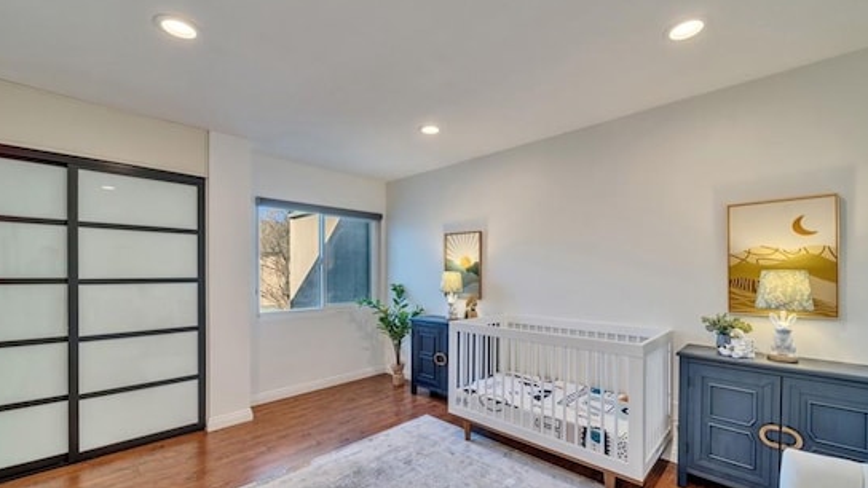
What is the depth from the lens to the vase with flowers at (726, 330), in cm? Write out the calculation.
Edges: (715, 346), (752, 326)
Physical size across the line of sight ≈ 25.5 cm
Size in pixels = √((752 - 715)² + (346 - 326)²) = 42 px
Focal length ≈ 380 px
Distance = focal length · physical size / size in pixels = 380 · 25.5 / 42 = 230.7 cm
